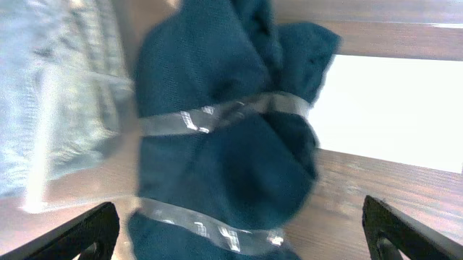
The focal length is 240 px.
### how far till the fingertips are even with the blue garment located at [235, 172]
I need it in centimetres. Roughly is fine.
around 3 centimetres

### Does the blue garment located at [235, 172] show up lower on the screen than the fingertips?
no

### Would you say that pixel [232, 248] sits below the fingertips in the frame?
yes

